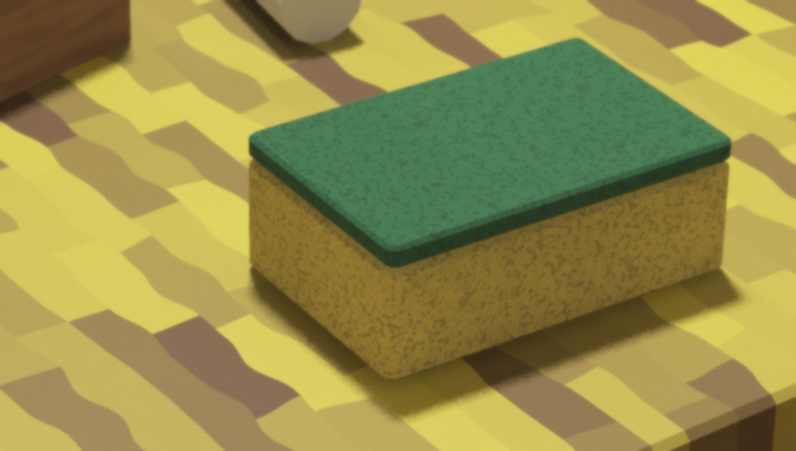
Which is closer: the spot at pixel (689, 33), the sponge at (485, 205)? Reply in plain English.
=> That would be the sponge at (485, 205).
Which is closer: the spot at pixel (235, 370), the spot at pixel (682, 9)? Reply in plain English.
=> That would be the spot at pixel (235, 370).
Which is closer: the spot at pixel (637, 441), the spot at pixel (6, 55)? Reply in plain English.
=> That would be the spot at pixel (637, 441).
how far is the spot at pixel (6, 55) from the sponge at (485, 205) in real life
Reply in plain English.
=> I'd say 17.1 cm.
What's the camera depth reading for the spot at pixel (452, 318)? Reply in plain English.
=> It's 76.3 cm away.
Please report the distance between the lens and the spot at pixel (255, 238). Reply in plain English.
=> About 79.8 cm.
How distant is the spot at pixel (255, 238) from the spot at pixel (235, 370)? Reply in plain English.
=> 4.4 cm
